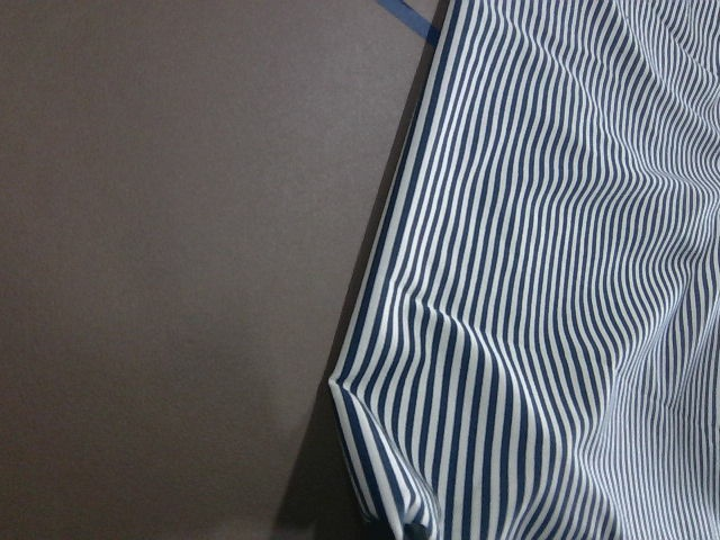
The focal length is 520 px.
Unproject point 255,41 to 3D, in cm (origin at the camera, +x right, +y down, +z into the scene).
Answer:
(-3.7, -8.1, 18.3)

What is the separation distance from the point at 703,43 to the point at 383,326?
367mm

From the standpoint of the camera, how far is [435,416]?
0.193 metres

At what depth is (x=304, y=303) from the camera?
0.178 m

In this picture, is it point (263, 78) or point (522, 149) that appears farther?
point (522, 149)

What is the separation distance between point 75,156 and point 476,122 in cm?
16.3

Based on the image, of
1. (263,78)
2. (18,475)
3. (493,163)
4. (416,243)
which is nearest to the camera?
(18,475)

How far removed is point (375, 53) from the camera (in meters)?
0.213

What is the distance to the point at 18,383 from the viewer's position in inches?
5.19

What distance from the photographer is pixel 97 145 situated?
0.150 meters

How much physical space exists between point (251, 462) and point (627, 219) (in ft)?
0.786

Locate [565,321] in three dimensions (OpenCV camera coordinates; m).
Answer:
(0.096, 0.023, 0.246)

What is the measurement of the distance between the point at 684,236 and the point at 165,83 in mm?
301

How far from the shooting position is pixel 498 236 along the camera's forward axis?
0.232m

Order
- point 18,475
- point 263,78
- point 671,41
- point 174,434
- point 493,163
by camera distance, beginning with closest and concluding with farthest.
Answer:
point 18,475, point 174,434, point 263,78, point 493,163, point 671,41

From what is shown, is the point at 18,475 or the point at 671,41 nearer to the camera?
the point at 18,475

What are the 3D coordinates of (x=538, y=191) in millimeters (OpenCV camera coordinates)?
(85, -39, 251)

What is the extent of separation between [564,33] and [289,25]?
173 millimetres

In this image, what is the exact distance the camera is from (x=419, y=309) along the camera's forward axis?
0.656 feet

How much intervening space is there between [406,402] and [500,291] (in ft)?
0.227

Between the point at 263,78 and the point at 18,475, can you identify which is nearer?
the point at 18,475

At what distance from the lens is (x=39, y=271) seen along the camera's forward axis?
5.44 inches

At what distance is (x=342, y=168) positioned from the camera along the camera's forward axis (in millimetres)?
196
